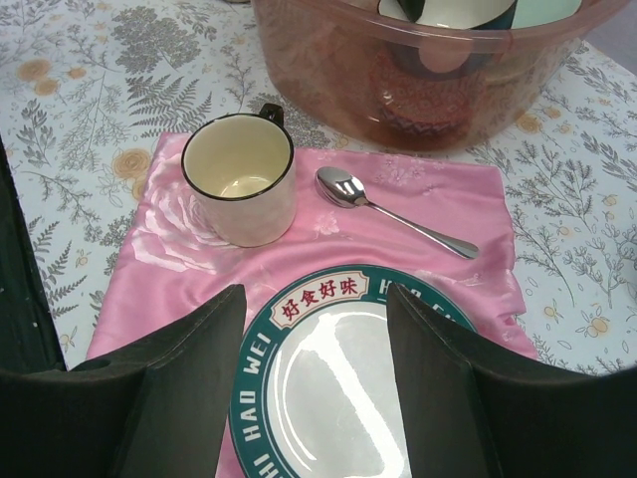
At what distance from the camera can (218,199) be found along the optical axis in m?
0.287

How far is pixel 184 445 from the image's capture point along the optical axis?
0.083 m

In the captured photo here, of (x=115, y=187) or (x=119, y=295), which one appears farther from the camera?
(x=115, y=187)

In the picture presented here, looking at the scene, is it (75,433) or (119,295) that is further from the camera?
(119,295)

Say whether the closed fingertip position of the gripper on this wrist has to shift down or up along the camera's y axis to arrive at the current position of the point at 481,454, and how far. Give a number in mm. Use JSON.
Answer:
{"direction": "down", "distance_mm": 16}

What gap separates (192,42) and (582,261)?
0.519 m

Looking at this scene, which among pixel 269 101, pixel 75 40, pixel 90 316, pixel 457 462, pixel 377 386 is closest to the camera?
pixel 457 462

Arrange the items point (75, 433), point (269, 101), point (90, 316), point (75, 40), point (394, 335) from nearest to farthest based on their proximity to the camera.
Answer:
point (75, 433) → point (394, 335) → point (90, 316) → point (269, 101) → point (75, 40)

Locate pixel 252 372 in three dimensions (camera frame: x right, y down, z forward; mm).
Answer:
(-51, 98, 297)

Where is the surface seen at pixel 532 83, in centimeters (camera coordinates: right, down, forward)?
(19.9, -14.9, 35.9)

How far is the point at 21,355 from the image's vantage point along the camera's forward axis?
0.321m

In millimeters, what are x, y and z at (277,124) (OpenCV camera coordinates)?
(-34, -98, 322)

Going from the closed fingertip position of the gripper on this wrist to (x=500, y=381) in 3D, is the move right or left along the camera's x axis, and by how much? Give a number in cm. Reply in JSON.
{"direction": "right", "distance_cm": 2.8}

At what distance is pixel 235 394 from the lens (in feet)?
0.930

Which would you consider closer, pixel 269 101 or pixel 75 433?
pixel 75 433

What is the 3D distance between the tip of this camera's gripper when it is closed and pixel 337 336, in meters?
0.180

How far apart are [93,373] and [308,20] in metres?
0.325

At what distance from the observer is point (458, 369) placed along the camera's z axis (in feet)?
0.236

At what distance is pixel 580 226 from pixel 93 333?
46.0cm

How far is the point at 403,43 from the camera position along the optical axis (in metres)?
0.276

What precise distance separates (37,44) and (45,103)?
0.116m

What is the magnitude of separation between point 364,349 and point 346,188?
152mm

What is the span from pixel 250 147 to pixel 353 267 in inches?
5.62

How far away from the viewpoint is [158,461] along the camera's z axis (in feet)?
0.236

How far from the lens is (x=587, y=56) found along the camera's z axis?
50.1 cm

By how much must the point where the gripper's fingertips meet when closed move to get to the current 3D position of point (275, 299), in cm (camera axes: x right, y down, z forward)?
(-3.4, 2.6, 16.7)

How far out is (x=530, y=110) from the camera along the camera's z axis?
1.495 ft
